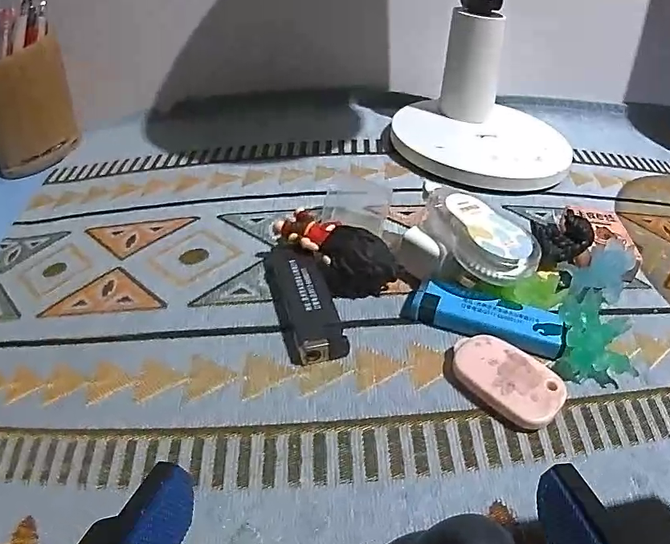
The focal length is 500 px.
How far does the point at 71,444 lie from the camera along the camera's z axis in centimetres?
19.4

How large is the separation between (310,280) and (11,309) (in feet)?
0.635

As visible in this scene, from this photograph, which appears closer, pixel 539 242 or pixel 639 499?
pixel 639 499

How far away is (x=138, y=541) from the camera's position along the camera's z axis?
0.082 m

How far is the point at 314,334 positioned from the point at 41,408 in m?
0.144

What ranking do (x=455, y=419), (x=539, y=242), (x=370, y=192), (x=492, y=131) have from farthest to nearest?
(x=492, y=131), (x=370, y=192), (x=539, y=242), (x=455, y=419)

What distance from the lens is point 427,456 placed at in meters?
0.193

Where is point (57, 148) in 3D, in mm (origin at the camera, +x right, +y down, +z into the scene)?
(-266, -126, 412)

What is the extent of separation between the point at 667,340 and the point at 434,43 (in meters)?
0.346

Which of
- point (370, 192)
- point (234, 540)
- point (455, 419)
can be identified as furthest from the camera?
point (370, 192)

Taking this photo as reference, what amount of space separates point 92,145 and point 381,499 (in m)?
0.425

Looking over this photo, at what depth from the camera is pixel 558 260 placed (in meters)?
0.261

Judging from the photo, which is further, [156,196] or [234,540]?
[156,196]

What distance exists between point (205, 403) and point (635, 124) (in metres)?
0.533

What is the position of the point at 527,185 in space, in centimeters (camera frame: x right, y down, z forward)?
(14.2, -6.8, 34.7)

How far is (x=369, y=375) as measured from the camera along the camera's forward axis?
226 mm

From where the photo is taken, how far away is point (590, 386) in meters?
0.218

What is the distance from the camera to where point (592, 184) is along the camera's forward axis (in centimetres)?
37.3

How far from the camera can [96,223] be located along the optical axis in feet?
1.085

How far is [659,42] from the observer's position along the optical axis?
41.9cm

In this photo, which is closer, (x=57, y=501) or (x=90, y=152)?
(x=57, y=501)

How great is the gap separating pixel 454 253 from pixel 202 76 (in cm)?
34.0

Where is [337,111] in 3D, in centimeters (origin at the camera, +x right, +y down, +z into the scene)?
(0.2, -15.6, 46.1)
